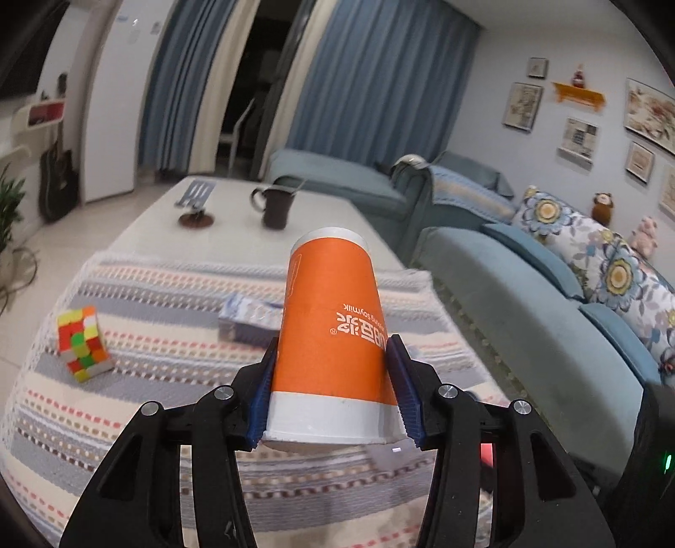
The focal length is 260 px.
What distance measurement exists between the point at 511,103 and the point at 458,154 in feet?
2.44

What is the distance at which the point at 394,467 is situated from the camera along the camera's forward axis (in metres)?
0.22

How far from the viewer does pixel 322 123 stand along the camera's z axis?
6.250 feet

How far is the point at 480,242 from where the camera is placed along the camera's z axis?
104.7cm

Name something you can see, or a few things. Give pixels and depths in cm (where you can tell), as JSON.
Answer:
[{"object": "striped woven cloth", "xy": [169, 401], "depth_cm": 20.6}, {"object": "multicoloured puzzle cube", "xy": [82, 344]}, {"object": "dark mug", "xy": [276, 207], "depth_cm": 60.8}]

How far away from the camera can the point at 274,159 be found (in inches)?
57.67

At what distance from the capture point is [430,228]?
1170 millimetres

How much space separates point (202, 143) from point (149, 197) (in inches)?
23.70

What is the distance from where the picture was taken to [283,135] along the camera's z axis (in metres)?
1.88

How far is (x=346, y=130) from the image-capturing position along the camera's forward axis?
1.97m

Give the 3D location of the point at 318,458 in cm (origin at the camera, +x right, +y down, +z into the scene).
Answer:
(-1.9, 17.6, 21.1)

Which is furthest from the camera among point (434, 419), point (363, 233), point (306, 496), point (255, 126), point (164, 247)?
point (255, 126)

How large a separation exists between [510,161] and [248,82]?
2.80 meters

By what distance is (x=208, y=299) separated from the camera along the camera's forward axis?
354 millimetres

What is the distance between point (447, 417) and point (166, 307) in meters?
0.37

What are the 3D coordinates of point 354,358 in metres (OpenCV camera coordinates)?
(0.006, 0.031, 0.100)

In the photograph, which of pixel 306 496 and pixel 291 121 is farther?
pixel 291 121

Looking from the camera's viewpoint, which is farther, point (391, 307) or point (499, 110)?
point (499, 110)
